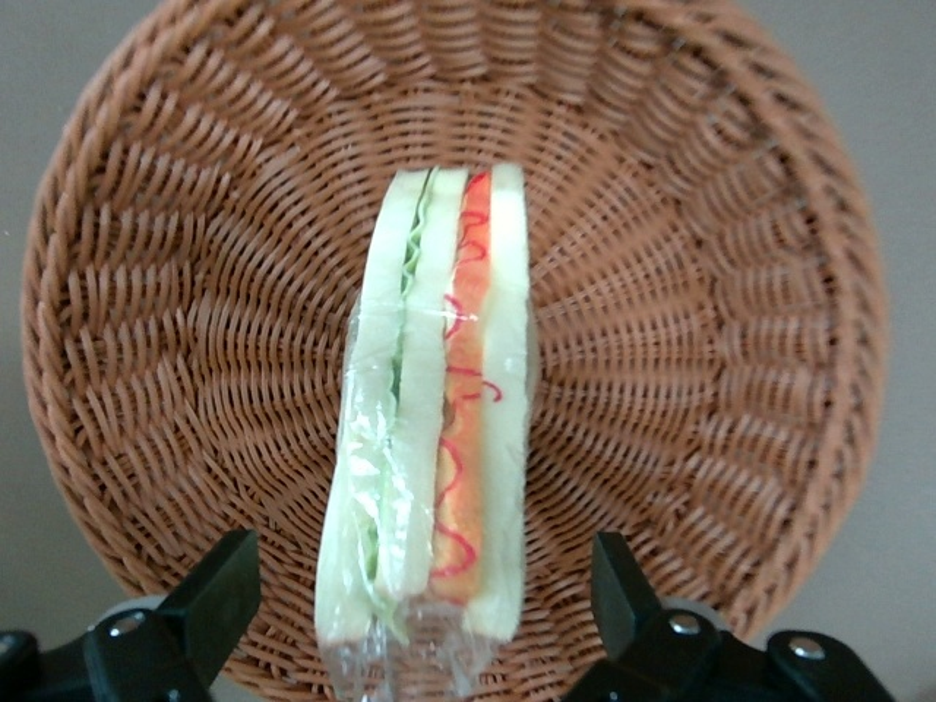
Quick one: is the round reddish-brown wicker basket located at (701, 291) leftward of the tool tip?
No

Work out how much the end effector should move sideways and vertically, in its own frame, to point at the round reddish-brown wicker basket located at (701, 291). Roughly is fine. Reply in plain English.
In the gripper's own frame, pointing the fingers straight at the round reddish-brown wicker basket located at (701, 291) calls for a shift of 4 inches right and 3 inches up.

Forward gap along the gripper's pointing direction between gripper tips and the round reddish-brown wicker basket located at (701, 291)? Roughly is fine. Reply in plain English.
The along-axis distance from the fingertips to the round reddish-brown wicker basket located at (701, 291) works out to 3 inches.

